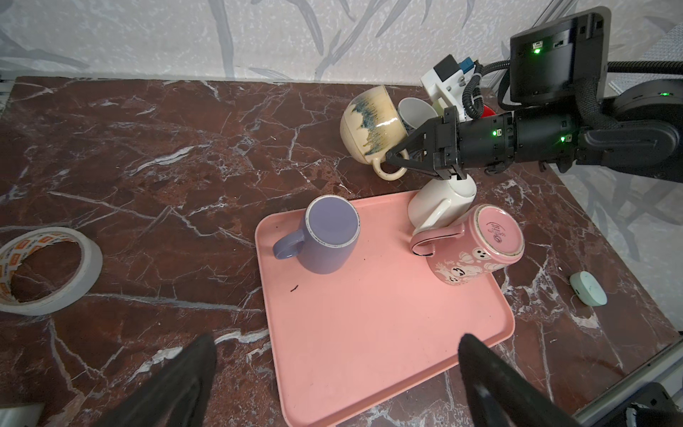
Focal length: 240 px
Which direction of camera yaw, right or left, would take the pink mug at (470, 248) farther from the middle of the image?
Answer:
Left.
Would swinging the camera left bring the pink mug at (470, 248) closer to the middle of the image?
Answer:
No.
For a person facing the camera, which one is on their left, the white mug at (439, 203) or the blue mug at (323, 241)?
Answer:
The white mug.
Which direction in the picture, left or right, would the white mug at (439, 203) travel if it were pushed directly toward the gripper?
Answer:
Left.
